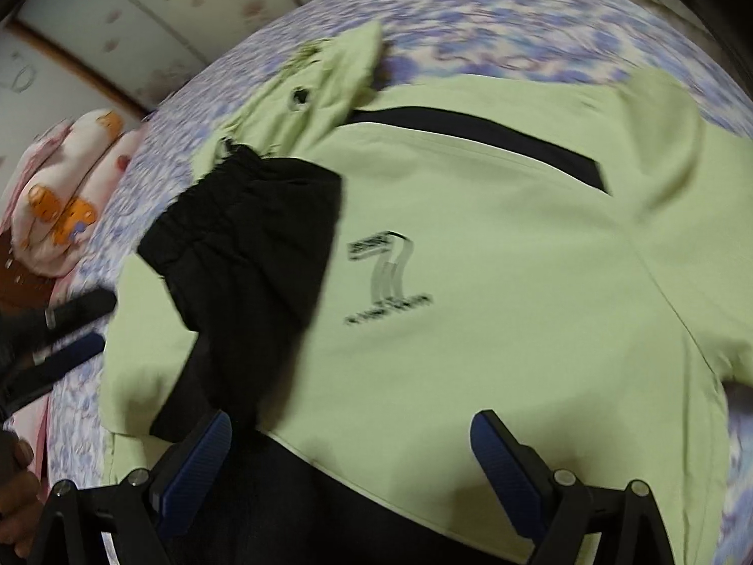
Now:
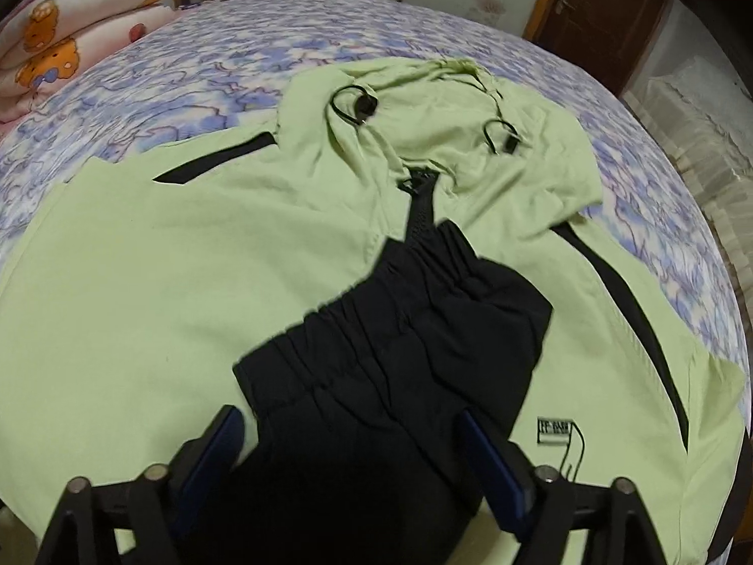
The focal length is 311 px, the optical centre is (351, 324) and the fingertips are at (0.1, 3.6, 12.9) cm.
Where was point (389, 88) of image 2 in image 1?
[249, 117]
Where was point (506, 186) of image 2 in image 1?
[302, 127]
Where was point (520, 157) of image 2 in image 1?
[306, 102]
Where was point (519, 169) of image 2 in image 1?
[304, 111]
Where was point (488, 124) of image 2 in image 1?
[292, 95]
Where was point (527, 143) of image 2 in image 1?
[312, 88]
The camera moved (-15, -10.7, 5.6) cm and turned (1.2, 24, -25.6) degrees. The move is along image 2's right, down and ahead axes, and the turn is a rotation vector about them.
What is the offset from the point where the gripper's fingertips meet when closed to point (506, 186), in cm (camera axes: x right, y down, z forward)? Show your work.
Match in image 1: (302, 127)
Lens distortion: too large to triangulate
Depth ~ 16.1 cm
Right of the camera ~ 9.7 cm
Down from the camera ~ -8.6 cm
Offset = (right, down, depth) - fingertips = (9.7, -8.6, 16.1) - (0.1, 3.6, 12.9) = (9.6, -12.2, 3.2) cm
Between the fingers? no
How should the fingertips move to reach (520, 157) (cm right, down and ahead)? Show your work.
Match in image 1: (306, 102)
Lens distortion: too large to triangulate
Depth ~ 16.1 cm
Right of the camera ~ 11.2 cm
Down from the camera ~ -11.0 cm
Offset = (right, down, depth) - fingertips = (11.2, -11.0, 16.1) - (0.1, 3.6, 12.9) = (11.1, -14.6, 3.2) cm
Between the fingers? no
